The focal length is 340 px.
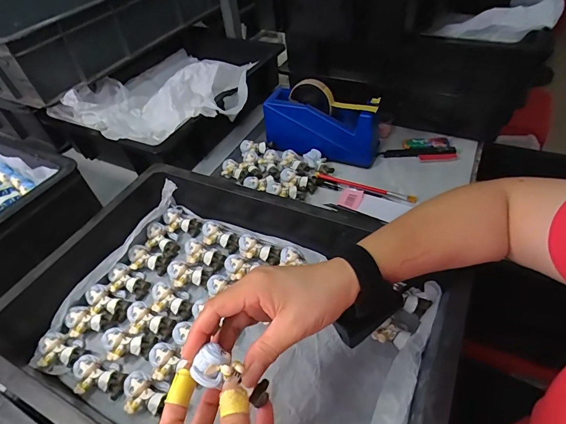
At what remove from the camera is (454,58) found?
468 mm

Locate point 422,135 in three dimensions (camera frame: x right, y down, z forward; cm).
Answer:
(23.1, -12.7, 57.0)

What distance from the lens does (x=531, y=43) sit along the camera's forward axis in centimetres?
41.3

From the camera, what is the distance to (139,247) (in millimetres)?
487

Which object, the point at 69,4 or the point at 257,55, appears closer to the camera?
the point at 257,55

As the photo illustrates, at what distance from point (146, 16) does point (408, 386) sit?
77.3 centimetres

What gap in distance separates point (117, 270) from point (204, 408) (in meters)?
0.260

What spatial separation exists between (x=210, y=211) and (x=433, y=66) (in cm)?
39.3

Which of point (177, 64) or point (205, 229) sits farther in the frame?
point (177, 64)

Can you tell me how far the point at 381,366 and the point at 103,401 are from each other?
0.296 metres

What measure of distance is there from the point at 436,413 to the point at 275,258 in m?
0.258

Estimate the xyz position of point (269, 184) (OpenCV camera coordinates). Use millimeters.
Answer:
(-22, -44, 551)

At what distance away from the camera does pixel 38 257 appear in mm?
476

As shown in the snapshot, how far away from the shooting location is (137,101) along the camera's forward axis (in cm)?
71.1

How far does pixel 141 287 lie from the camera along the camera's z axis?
0.456 meters

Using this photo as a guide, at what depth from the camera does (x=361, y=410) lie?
1.111 ft

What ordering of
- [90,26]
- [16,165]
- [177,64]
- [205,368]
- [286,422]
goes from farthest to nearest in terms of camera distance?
[177,64], [90,26], [16,165], [286,422], [205,368]

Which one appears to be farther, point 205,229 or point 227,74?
point 227,74

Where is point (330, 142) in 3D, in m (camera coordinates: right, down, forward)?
(0.078, -0.115, 0.566)

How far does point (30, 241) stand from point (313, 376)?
0.410 metres

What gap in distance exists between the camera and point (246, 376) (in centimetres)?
25.4

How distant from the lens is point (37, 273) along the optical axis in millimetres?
399

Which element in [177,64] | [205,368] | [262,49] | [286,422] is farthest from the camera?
[177,64]
